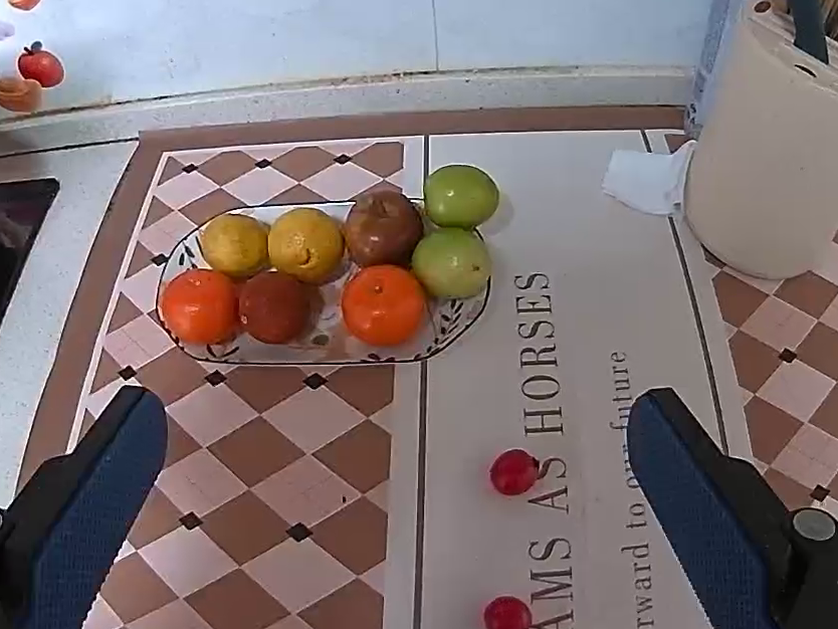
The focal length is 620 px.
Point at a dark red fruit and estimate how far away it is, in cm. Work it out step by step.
Pixel: (278, 305)
Endpoints: (239, 308), (321, 308)
Apparent size = 321 - 239 = 82 px
Physical size ≈ 6.4 cm
Distance from the camera = focal length * physical size / apparent size = 620 * 6.4 / 82 = 48.4 cm
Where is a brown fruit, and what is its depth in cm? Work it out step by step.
Pixel: (385, 229)
Endpoints: (343, 229), (423, 225)
Apparent size = sqrt((423 - 343)^2 + (229 - 225)^2) = 80 px
Physical size ≈ 6.3 cm
Distance from the camera = focal length * physical size / apparent size = 620 * 6.3 / 80 = 48.8 cm
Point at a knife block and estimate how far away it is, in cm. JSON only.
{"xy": [790, 164], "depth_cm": 38.9}
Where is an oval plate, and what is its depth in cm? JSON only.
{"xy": [452, 326], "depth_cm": 46.5}
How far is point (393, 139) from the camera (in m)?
0.632
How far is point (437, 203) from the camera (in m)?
0.479
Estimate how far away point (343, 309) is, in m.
0.459
